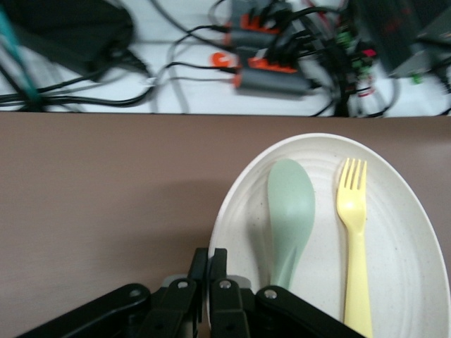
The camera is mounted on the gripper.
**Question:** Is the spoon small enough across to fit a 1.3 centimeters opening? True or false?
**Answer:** False

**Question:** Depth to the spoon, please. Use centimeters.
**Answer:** 17.2 centimeters

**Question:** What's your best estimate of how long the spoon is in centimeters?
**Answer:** 7.9 centimeters

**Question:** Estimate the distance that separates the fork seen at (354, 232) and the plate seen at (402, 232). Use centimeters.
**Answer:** 4.0 centimeters

